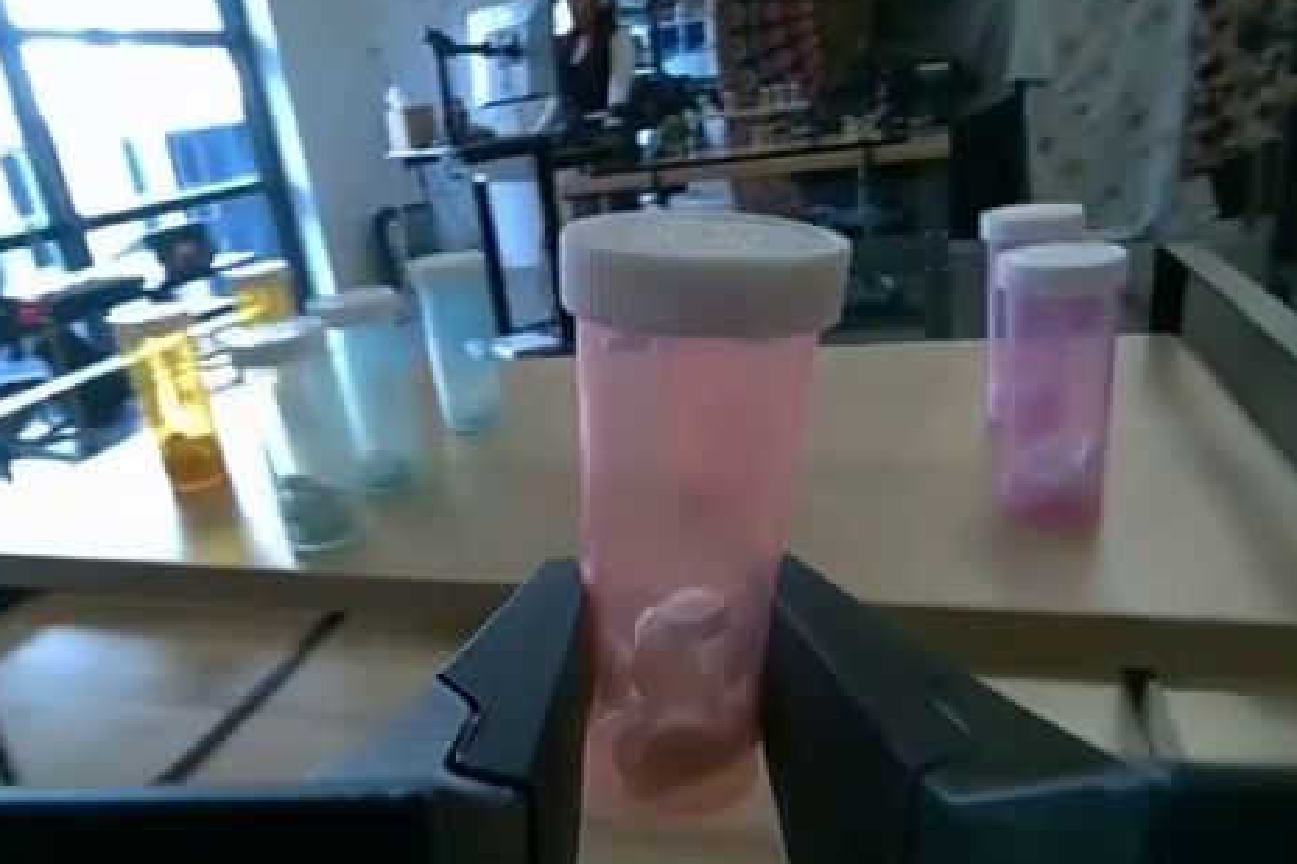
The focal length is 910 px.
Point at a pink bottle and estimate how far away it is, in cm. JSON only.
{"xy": [1060, 281], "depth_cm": 20.0}
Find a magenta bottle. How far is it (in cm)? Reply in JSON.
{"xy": [1018, 225], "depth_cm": 24.9}
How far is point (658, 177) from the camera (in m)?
3.057
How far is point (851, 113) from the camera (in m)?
3.094
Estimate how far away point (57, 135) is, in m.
3.907
